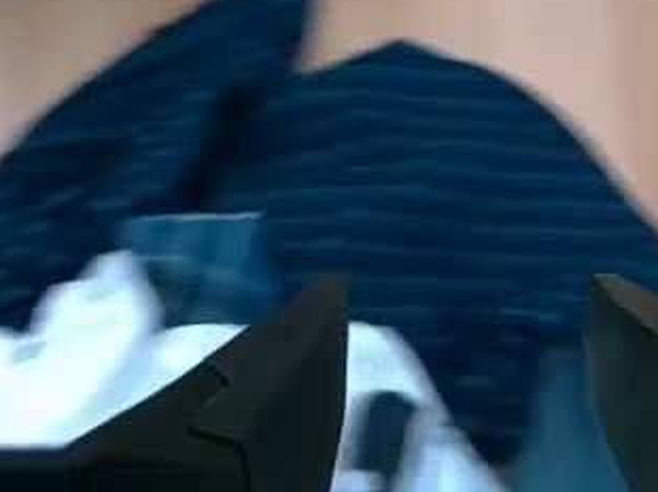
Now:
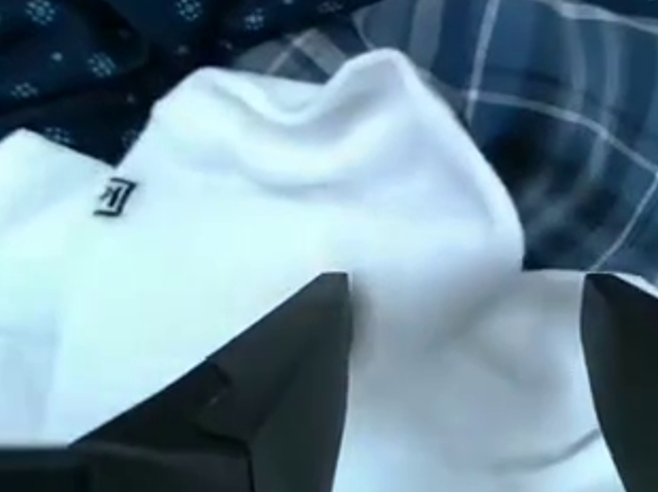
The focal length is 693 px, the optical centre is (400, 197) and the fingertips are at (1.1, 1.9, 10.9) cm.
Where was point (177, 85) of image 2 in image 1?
[50, 292]
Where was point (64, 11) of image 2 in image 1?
[5, 272]
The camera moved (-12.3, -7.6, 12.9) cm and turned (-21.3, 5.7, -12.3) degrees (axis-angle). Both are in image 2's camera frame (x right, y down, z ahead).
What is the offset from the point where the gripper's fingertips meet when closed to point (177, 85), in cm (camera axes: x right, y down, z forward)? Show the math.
Match in image 1: (50, 292)
Lens distortion: small
Without the rotation = (50, 292) rotated by (21.3, -5.7, 12.3) degrees = (-43, -64)
Disparity in x = -43 - 177 = -220 px
Pixels from centre = -43 - 400 = -443 px
Depth = (focal length * move right - pixels from centre * move ahead) / disparity = (693 * (-12.3) - (-443) * 12.9) / (-220) = (-8523.9 - (-5714.7)) / (-220) = -2809.2 / (-220) = 12.8 cm
Right of the camera = (x - centre x) * depth / focal length = (177 - 400) * 12.8 / 693 = -4.1 cm
Down from the camera = (y - centre y) * depth / focal length = (85 - 197) * 12.8 / 693 = -2.1 cm
Offset = (right, down, depth) - fingertips = (-4.1, -2.1, 12.8) - (1.1, 1.9, 10.9) = (-5.2, -4.0, 1.9) cm
Between the fingers? no
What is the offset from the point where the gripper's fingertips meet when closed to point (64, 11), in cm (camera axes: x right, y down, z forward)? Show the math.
Match in image 1: (5, 272)
Lens distortion: small
Without the rotation = (5, 272) rotated by (21.3, -5.7, 12.3) degrees = (-96, -100)
Disparity in x = -96 - 64 = -160 px
Pixels from centre = -96 - 400 = -496 px
Depth = (focal length * move right - pixels from centre * move ahead) / disparity = (693 * (-12.3) - (-496) * 12.9) / (-160) = (-8523.9 - (-6398.4)) / (-160) = -2125.5 / (-160) = 13.3 cm
Right of the camera = (x - centre x) * depth / focal length = (64 - 400) * 13.3 / 693 = -6.4 cm
Down from the camera = (y - centre y) * depth / focal length = (11 - 197) * 13.3 / 693 = -3.6 cm
Offset = (right, down, depth) - fingertips = (-6.4, -3.6, 13.3) - (1.1, 1.9, 10.9) = (-7.5, -5.5, 2.4) cm
Between the fingers? no
